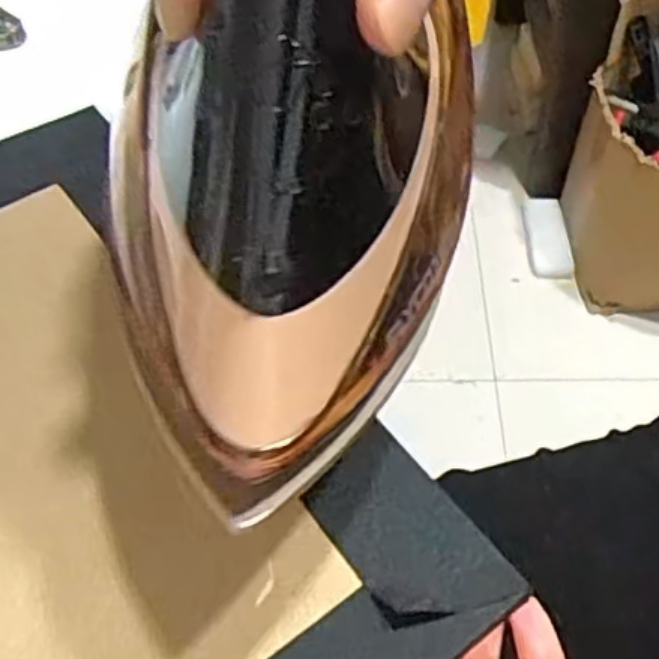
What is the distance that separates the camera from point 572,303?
1.23 m

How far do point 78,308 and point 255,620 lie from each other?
0.385 ft

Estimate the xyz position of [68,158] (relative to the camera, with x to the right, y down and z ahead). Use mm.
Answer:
(-97, -64, 322)

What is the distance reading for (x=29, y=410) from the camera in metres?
0.26

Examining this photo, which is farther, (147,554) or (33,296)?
(33,296)

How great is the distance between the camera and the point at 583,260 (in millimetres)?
1232

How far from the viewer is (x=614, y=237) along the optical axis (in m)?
1.17

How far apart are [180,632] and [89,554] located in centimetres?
3.2

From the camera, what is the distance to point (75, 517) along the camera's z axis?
0.773 feet

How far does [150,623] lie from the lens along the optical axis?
0.22 metres

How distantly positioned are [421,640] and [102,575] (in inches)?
3.19

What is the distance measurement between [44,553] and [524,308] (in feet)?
3.47

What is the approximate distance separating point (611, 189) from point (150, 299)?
1.06m

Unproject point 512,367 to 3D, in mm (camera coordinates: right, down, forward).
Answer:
(248, 50, 1151)

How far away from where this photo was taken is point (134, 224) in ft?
0.66

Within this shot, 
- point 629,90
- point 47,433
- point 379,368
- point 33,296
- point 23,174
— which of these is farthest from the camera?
point 629,90

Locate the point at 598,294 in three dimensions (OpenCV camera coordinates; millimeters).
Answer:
(389, -50, 1218)

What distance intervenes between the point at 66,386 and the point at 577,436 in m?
0.97

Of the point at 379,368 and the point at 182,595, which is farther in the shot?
the point at 182,595

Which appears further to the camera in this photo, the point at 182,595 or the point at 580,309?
the point at 580,309

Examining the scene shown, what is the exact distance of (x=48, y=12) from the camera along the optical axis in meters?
0.64

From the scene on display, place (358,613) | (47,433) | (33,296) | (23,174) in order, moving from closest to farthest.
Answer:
1. (358,613)
2. (47,433)
3. (33,296)
4. (23,174)

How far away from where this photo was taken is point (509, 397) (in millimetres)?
1135
